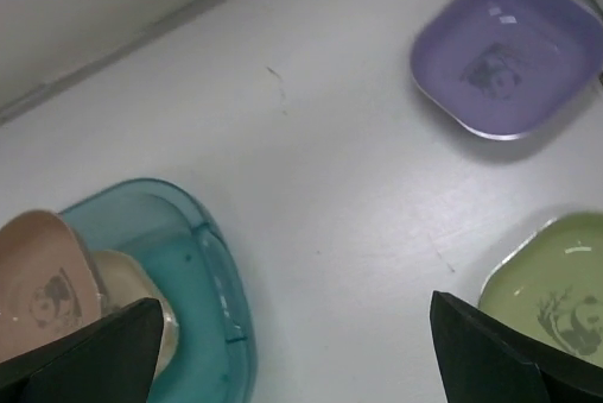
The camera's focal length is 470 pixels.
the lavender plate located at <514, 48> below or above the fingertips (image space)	Above.
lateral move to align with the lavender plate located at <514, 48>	19 cm right.
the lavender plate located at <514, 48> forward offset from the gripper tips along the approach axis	33 cm.
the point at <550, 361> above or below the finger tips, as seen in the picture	Below.
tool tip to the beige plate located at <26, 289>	35 cm.
